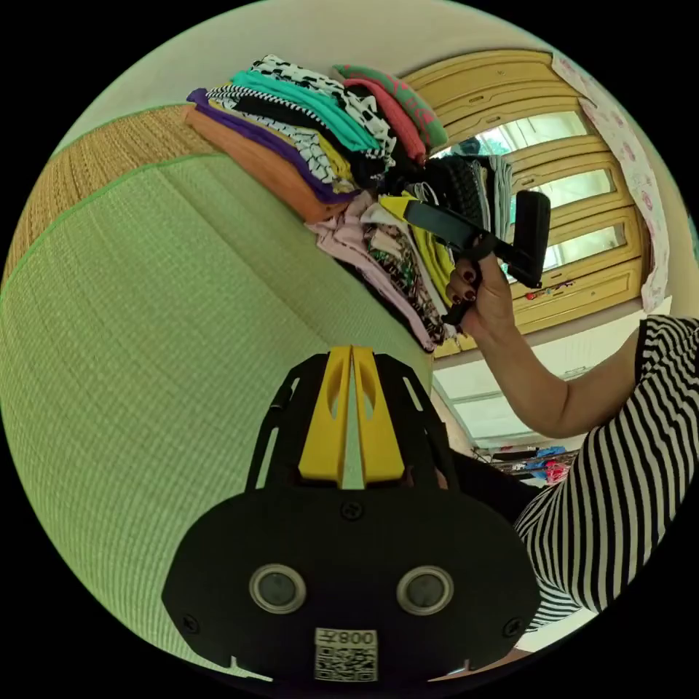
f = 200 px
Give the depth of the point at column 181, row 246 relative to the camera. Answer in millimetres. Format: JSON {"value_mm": 227}
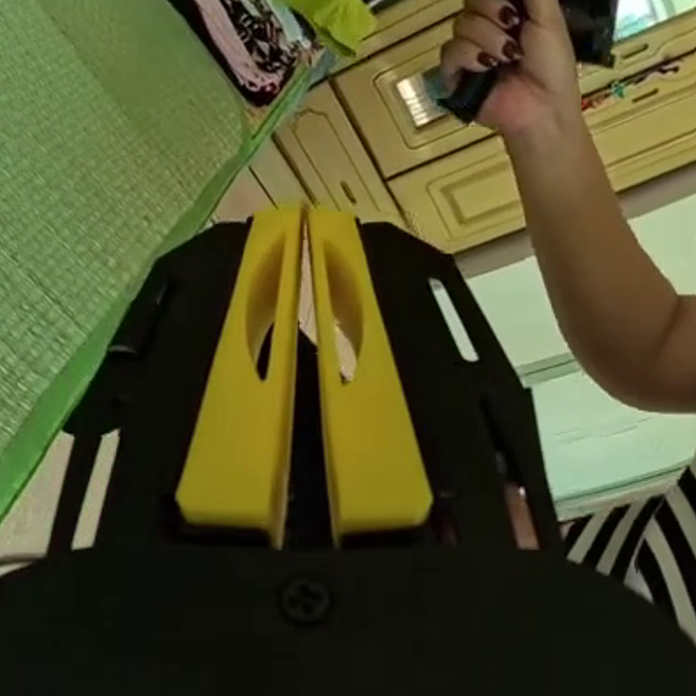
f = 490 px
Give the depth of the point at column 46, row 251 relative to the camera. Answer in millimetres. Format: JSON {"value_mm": 370}
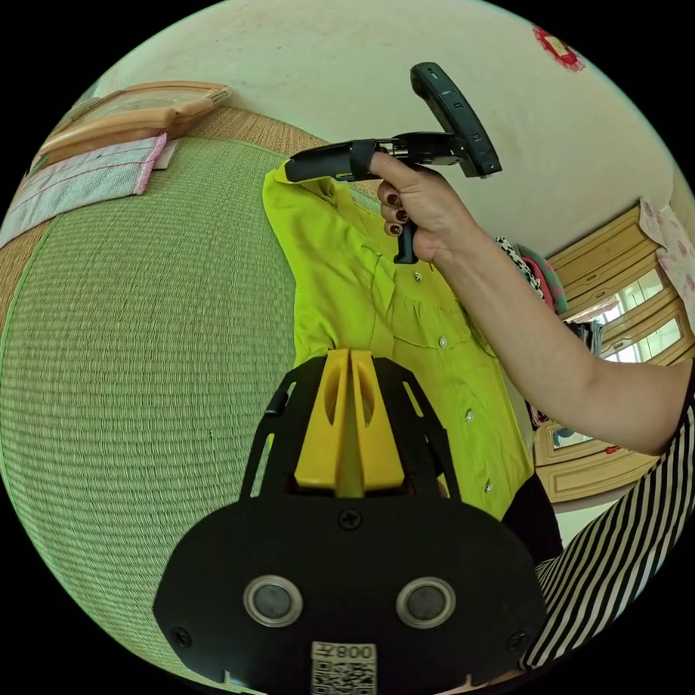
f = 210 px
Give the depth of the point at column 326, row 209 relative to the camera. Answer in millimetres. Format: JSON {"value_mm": 340}
